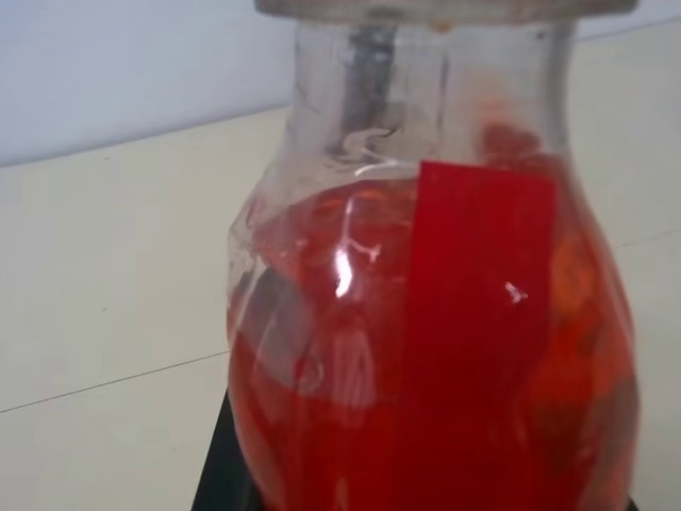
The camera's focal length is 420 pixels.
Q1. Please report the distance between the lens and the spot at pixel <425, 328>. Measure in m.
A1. 0.123 m

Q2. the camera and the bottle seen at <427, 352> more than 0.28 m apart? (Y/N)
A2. N

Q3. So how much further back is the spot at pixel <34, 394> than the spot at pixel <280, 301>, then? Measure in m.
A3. 0.066 m

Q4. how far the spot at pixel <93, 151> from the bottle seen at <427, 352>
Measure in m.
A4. 0.429 m

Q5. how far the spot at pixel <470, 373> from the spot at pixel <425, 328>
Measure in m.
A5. 0.018 m

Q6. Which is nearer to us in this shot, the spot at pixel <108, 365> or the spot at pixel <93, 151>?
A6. the spot at pixel <108, 365>

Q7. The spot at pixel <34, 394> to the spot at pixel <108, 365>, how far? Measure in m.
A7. 0.035 m

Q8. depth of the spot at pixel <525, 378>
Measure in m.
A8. 0.113 m

